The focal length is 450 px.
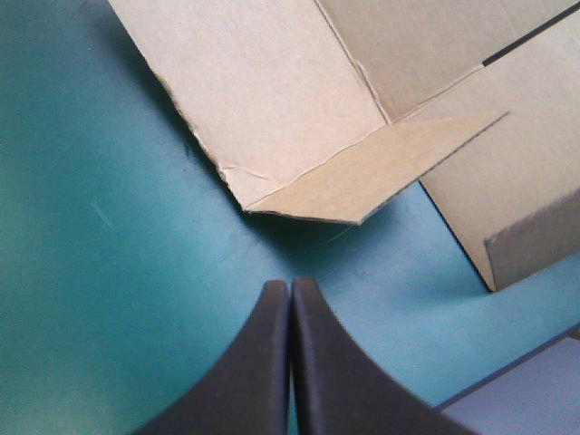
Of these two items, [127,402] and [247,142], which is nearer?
[127,402]

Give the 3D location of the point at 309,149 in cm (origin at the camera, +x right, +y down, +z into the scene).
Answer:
(1.3, -2.6, 25.3)

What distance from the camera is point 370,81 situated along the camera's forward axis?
10.68 inches

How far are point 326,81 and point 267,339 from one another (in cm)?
21.0

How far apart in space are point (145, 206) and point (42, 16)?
14.5 centimetres

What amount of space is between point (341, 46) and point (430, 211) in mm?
117

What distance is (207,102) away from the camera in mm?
257

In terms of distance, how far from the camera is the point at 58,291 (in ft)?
0.720

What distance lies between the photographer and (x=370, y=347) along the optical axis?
216 millimetres

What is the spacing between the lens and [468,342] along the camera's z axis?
8.62 inches

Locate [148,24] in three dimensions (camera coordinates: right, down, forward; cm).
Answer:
(-7.8, -9.7, 25.5)

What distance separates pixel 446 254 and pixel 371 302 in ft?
0.158

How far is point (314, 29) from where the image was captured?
28.4 cm

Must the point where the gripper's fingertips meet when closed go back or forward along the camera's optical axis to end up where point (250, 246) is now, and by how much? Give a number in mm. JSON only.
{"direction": "forward", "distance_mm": 111}

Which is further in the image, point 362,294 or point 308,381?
point 362,294

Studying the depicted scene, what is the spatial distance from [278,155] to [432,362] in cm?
13.1

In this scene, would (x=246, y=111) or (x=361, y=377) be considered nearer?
(x=361, y=377)

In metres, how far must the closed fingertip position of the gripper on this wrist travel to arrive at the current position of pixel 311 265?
0.110

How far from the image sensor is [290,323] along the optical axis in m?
0.096

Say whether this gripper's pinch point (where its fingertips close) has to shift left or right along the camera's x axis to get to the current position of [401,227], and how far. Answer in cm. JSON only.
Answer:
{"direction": "right", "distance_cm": 5.9}

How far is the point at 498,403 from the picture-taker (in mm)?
211

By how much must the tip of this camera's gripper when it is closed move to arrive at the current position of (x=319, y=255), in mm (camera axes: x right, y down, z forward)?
(16, -1, 111)

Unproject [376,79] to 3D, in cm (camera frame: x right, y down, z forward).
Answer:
(5.5, -7.0, 27.2)

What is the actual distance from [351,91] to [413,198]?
0.075 m

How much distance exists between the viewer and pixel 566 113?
0.269m

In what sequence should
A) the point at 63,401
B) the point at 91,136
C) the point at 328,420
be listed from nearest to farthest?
the point at 328,420 → the point at 63,401 → the point at 91,136

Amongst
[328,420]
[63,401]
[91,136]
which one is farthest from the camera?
[91,136]
